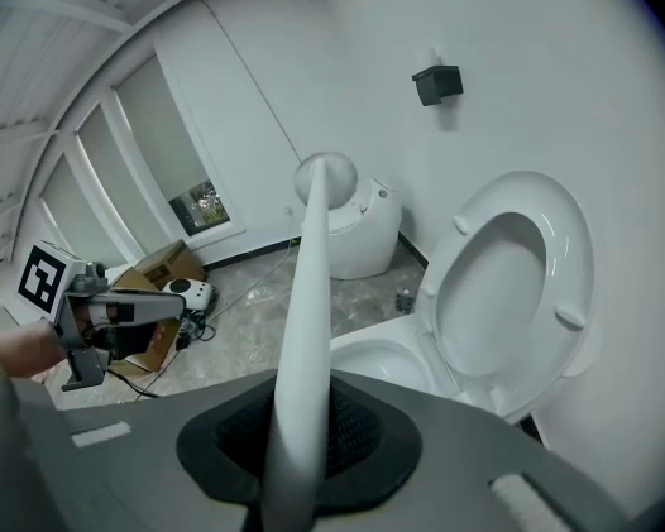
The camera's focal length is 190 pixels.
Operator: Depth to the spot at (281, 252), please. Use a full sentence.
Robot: The range from the camera to the spot at (281, 252) is 2.04 metres.
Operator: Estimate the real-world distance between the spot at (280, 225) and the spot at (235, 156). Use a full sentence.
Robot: The direct distance between the spot at (280, 225) and the spot at (235, 156) works out to 0.83 metres.
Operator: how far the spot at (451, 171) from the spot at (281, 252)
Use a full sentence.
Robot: The direct distance between the spot at (451, 171) and the spot at (281, 252) works out to 1.70 metres.
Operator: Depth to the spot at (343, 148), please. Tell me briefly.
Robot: The depth of the spot at (343, 148) is 1.61 metres.
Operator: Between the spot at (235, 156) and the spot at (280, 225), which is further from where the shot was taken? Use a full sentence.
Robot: Seen from the camera, of the spot at (280, 225) and the spot at (235, 156) the further one is the spot at (280, 225).
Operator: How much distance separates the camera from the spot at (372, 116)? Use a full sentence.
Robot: Along the camera's viewing axis, the spot at (372, 116) is 1.22 metres out.
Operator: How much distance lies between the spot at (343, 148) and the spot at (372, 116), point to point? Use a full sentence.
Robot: In the real scene, the spot at (343, 148) and the spot at (372, 116) are separated by 0.44 metres, point to point.
